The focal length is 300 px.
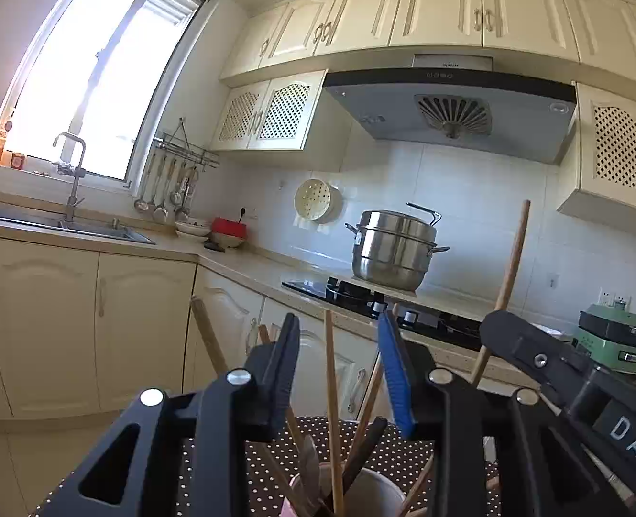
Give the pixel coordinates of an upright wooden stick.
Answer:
(332, 406)

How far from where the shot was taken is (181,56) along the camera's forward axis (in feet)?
4.31

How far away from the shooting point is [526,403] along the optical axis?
59 mm

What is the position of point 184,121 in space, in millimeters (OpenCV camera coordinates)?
(-796, -789, 1456)

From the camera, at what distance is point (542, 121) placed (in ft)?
2.23

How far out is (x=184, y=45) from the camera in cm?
129.8

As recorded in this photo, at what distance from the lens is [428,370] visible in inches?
3.12

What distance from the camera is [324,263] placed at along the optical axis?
1534 mm

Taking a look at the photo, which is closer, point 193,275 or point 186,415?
point 186,415

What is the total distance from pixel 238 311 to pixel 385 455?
0.77m

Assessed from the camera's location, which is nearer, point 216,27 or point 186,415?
point 186,415

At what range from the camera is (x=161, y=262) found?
1018mm

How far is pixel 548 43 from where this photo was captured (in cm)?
56.6

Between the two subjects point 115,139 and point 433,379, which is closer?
point 433,379

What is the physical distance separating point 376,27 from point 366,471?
1.41 metres

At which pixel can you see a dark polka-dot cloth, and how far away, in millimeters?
(258, 478), 255 millimeters

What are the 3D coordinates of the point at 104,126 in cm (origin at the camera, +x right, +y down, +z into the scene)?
(-116.4, -68.6, 115.0)

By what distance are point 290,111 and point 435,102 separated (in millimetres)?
720

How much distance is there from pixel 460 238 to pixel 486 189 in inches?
9.90
